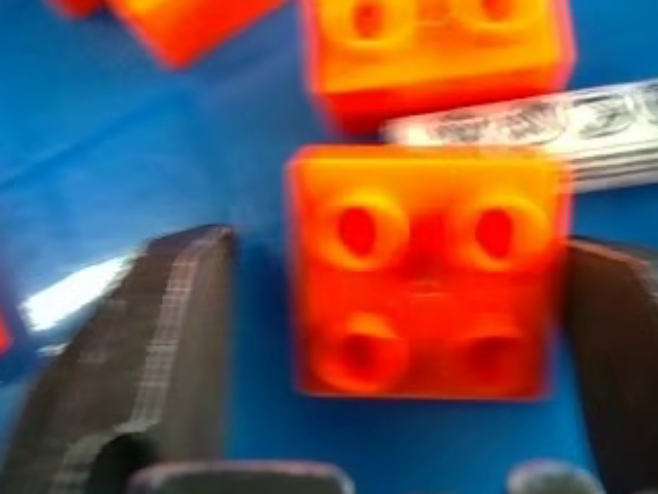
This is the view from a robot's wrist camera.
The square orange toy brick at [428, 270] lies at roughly 3.8 inches from the camera.
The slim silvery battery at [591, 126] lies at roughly 4.0 inches from the camera.
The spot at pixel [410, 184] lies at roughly 3.7 inches from the camera.
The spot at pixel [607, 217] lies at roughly 4.2 inches from the camera.
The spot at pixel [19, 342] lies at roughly 4.5 inches from the camera.
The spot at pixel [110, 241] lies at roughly 4.5 inches from the camera.
